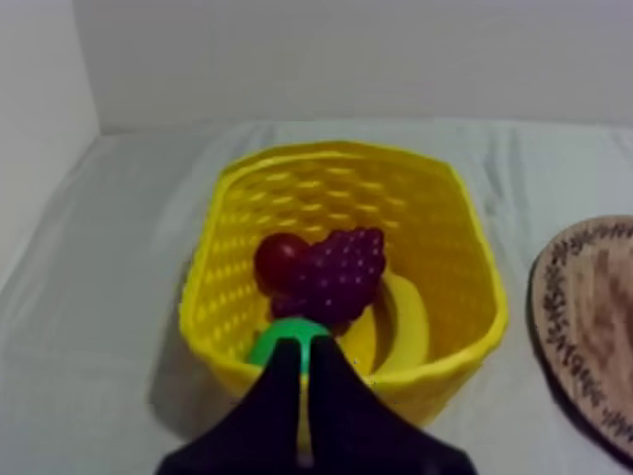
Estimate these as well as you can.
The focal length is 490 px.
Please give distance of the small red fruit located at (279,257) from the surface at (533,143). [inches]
17.3 in

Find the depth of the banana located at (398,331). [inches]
13.4 in

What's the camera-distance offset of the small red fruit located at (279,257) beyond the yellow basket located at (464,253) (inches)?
2.6 in

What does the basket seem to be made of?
Probably plastic

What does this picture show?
A dark gripper reaches toward a yellow basket of fruit-like items on a pale cloth-covered surface, with a round patterned object to the right.

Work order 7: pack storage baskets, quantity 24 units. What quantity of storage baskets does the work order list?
The work order lists 24 units.

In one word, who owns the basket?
Unknown

